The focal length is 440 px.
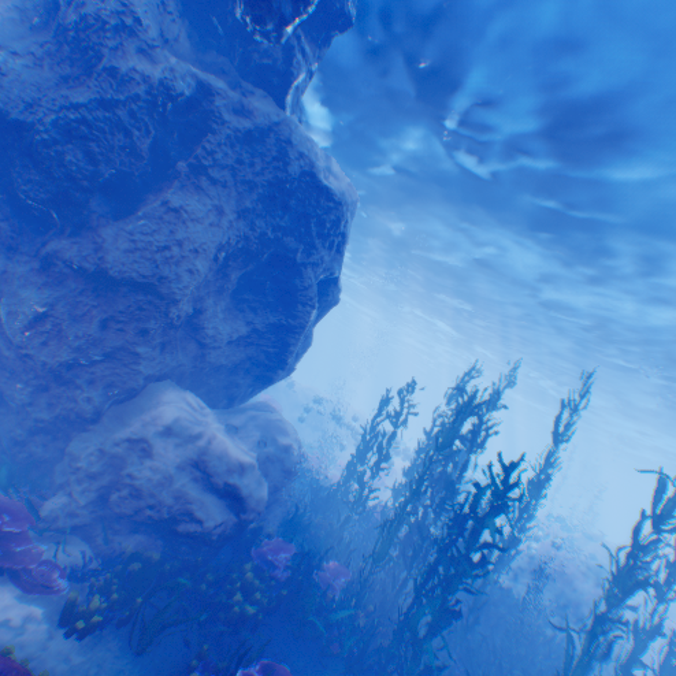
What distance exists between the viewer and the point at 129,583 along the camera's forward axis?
8186mm

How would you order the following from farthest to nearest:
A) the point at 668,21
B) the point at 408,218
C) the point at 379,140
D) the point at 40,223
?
the point at 408,218 → the point at 379,140 → the point at 40,223 → the point at 668,21

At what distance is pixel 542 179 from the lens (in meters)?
11.8

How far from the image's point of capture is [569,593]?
2470 centimetres

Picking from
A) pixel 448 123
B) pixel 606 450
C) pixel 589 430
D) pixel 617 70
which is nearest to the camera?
pixel 617 70

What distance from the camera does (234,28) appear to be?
29.6 feet

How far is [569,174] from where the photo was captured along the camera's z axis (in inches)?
433

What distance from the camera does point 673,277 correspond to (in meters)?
12.6

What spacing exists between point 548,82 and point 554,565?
1082 inches

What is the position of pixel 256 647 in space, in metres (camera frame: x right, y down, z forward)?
(-1.54, 5.97, 8.62)

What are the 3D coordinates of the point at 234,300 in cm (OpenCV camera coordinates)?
(-259, -97, 1135)

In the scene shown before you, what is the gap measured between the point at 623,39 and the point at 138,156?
9036 millimetres

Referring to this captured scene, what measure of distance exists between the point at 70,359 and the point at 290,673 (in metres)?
6.86

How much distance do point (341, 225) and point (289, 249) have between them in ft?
5.07

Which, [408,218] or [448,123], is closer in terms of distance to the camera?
[448,123]

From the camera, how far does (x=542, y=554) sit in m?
27.3

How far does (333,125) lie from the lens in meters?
15.4

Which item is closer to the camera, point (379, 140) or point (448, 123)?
point (448, 123)

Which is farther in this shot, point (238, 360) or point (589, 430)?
point (589, 430)

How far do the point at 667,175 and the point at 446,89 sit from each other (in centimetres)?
549

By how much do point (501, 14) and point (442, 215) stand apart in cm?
940

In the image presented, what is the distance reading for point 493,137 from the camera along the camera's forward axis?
11.4 metres

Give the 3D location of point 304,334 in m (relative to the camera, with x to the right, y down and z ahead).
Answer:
(-0.90, -0.10, 12.43)
